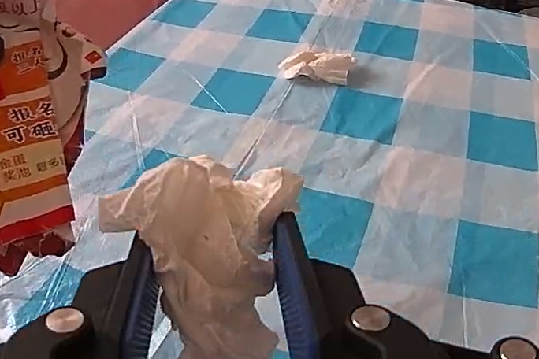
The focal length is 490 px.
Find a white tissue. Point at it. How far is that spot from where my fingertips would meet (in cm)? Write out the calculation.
Where the fingertips would meet: pixel (221, 245), depth ≈ 12.9 cm
White tissue: pixel (311, 64), depth ≈ 39.2 cm
Forward = object depth − fingertip depth = 39.2 − 12.9 = 26.3 cm
Right of the fingertips ≈ 7.6 cm
Down from the fingertips ≈ -7.6 cm
Total distance = √(forward² + right² + down²) = √(26.3² + 7.6² + (-7.6)²) = 28.4 cm
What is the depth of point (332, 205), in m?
0.294
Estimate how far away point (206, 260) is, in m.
0.110
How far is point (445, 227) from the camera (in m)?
0.265
